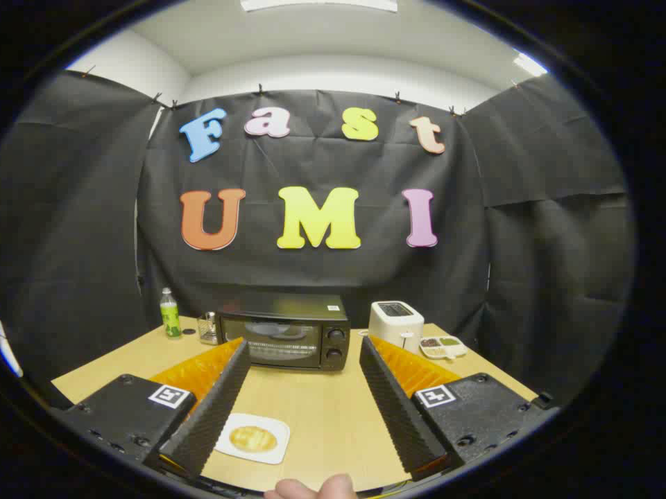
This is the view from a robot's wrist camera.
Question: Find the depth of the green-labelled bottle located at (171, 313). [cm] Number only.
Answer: 57

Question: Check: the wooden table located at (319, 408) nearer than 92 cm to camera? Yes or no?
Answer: yes

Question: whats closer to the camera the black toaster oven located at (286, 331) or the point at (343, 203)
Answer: black toaster oven located at (286, 331)

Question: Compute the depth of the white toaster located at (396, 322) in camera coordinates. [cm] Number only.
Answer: 55

